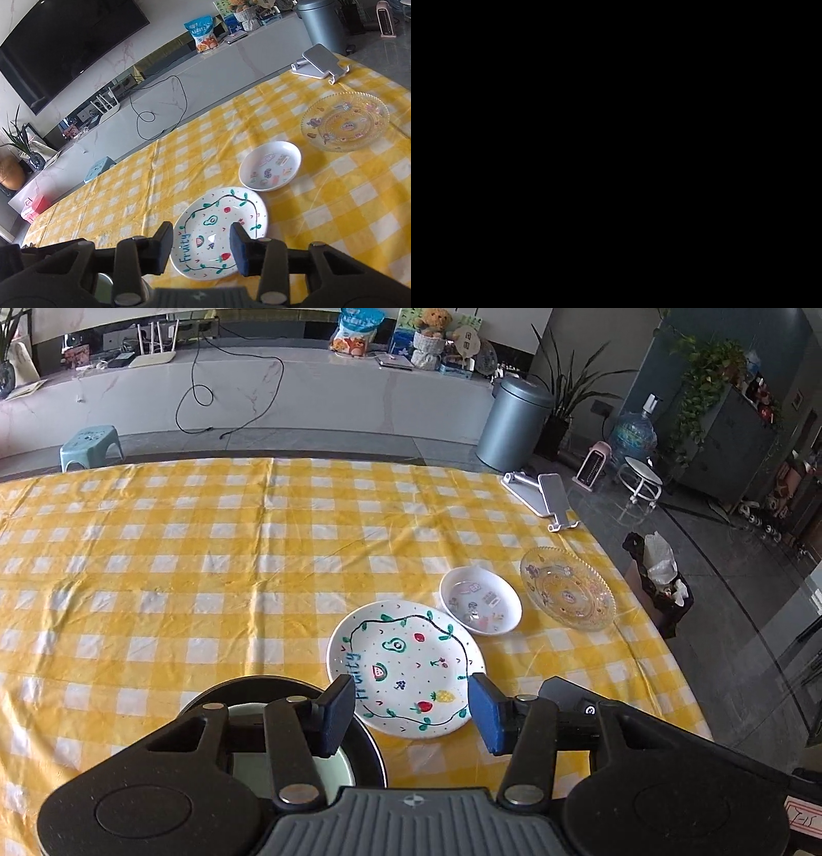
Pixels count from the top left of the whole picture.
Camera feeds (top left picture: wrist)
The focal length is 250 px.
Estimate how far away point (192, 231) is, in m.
0.341
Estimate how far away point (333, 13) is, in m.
1.047
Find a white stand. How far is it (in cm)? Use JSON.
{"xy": [321, 62], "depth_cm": 42.5}
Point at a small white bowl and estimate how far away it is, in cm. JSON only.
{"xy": [270, 165], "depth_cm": 35.5}
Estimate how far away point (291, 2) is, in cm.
132.4
